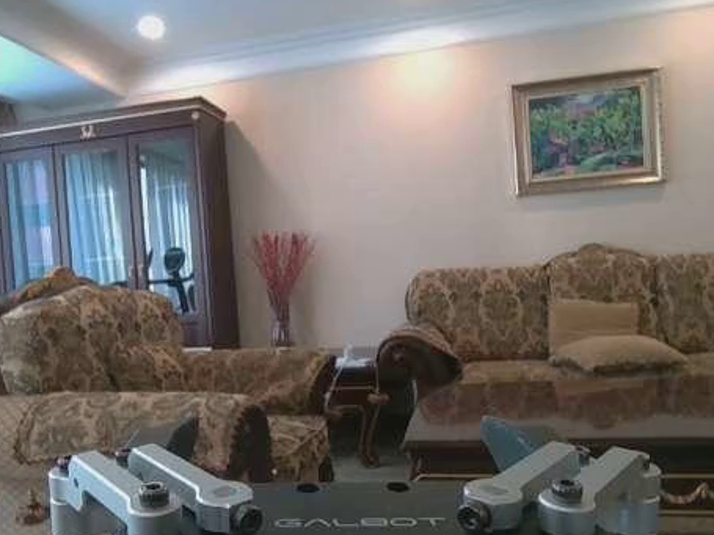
range to pixel (592, 344) ... 2.91 m
viewer distance to pixel (537, 134) ... 3.73 m
distance pixel (473, 256) to pixel (341, 107) ... 1.24 m
pixel (341, 107) observed depth ... 3.94 m
sensor-to-pixel (278, 8) distance ... 3.58 m
distance between pixel (297, 254) and pixel (592, 344) ... 1.80 m
camera depth of pixel (487, 127) ... 3.79 m
